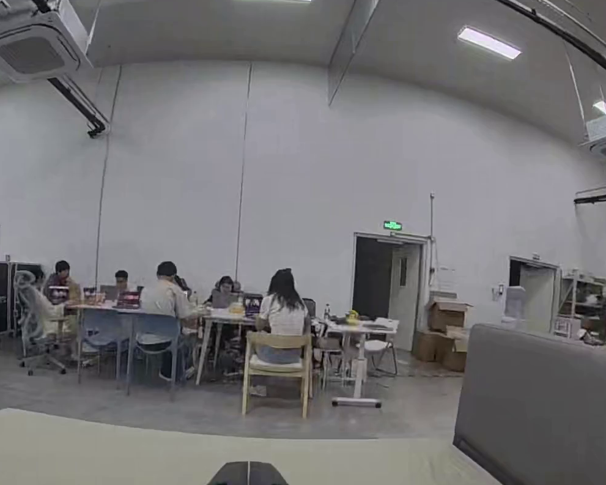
**Question:** Checking: how far is pixel (127, 183) from my camera right now (m)? A rough figure will do.
**Answer:** 5.7 m

**Question:** How far from the camera would you say pixel (512, 83) is (m)? A rough figure will do.
**Answer:** 6.2 m

**Question:** Pixel (466, 84) is how far from the camera (m)? A rough figure will do.
**Answer:** 6.6 m

**Question:** Work out how far pixel (142, 384) is from the camera's viewpoint. Report lengths in m. A rough figure will do.
**Answer:** 3.1 m

**Question:** distance camera pixel (204, 244)
Report lengths in m. A rough figure will do.
**Answer:** 5.8 m

**Question:** Which is closer to the camera if you compare pixel (391, 404) and pixel (158, 128)?
**Answer:** Pixel (391, 404)

